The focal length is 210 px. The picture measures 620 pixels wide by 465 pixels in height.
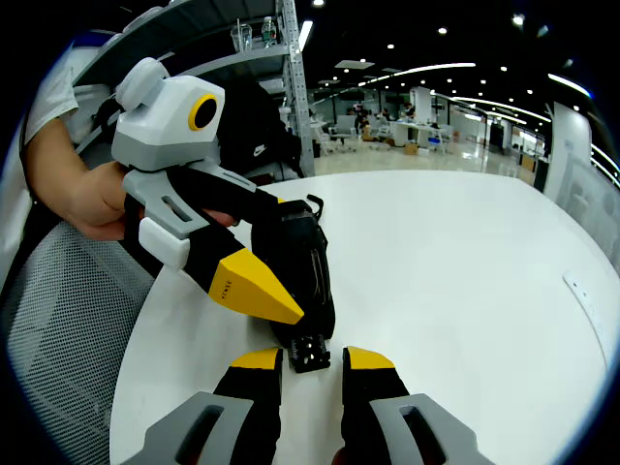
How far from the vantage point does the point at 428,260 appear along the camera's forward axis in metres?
0.213

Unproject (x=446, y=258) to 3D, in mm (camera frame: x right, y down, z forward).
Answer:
(161, 15, 211)

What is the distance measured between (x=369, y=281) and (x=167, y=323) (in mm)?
224

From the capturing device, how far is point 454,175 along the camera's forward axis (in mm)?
468

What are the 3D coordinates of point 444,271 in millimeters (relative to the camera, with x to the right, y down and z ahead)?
(147, 29, 195)

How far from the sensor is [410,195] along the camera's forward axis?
1.200 feet

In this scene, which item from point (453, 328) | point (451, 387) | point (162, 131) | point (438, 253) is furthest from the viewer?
point (438, 253)

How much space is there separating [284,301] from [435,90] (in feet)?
22.513

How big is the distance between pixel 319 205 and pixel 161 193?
11.15 inches

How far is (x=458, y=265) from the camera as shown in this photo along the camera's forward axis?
0.646 feet

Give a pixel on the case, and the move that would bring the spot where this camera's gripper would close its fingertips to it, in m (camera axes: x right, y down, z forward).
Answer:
(301, 256), offset (-0.011, -0.055, 0.004)

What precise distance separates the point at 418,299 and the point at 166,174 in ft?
0.746

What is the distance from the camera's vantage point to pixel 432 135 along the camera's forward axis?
354.3 cm

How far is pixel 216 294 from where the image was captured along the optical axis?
3.46 inches

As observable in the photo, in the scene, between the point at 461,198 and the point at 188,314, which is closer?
the point at 188,314

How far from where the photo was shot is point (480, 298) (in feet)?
0.506

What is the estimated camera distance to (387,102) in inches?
185.94

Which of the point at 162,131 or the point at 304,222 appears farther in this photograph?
the point at 304,222
